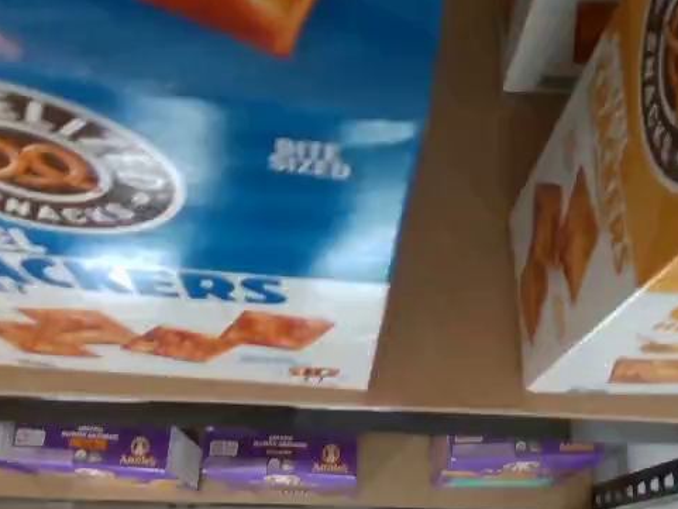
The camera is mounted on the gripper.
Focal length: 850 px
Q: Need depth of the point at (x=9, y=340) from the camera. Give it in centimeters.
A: Looks like 28.5 centimetres.
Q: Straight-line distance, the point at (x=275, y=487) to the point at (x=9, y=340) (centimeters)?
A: Approximately 60.2 centimetres.
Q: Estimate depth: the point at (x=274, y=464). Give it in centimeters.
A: It's 75.7 centimetres away.
